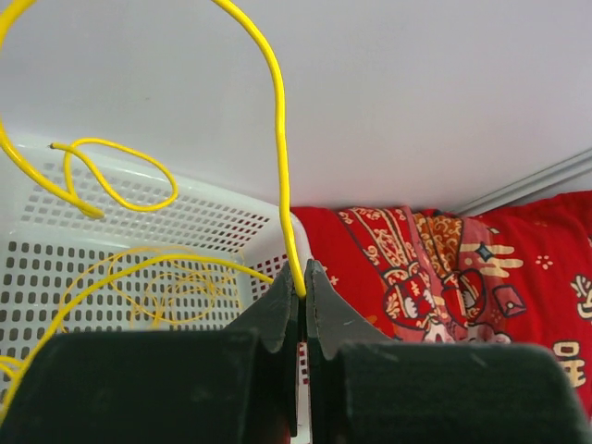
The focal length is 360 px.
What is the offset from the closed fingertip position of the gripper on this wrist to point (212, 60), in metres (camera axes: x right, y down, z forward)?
(-0.063, -0.133, 0.103)

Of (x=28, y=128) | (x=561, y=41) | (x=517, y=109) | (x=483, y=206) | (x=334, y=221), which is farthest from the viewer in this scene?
(x=483, y=206)

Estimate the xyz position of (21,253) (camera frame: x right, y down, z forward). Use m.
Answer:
(-0.257, 0.029, 0.329)

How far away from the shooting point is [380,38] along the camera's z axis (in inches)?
10.68

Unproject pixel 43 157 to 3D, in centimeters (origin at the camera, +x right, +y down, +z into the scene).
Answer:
(-20.6, -5.2, 28.6)

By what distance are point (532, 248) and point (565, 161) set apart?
17.8 centimetres

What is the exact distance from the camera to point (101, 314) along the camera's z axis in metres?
0.357

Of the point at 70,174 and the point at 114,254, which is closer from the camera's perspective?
the point at 70,174

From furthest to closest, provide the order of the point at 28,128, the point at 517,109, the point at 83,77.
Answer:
1. the point at 517,109
2. the point at 28,128
3. the point at 83,77

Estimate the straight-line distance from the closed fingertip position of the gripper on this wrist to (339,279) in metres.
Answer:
0.332

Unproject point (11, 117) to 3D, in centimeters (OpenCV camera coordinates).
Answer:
(-20.6, -7.5, 25.5)

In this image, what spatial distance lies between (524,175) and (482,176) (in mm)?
112

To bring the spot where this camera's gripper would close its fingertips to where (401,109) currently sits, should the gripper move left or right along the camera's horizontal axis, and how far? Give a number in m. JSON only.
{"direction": "right", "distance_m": 0.102}

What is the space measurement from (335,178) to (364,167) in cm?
4.1

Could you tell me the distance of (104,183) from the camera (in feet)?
1.067

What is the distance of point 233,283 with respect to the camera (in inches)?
19.35

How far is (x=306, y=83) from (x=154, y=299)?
0.282m

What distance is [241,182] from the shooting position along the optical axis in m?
0.426

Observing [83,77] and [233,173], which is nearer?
[83,77]

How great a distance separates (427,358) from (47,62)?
27.8 cm

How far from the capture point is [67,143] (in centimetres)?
29.4

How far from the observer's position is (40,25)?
201 millimetres

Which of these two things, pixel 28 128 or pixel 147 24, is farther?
pixel 28 128

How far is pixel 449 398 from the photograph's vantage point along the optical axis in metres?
0.030

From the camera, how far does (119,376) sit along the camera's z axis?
0.104ft

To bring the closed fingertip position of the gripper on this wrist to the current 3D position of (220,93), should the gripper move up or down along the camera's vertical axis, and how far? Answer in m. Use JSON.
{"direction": "up", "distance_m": 0.121}

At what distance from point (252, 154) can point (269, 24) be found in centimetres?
15.5
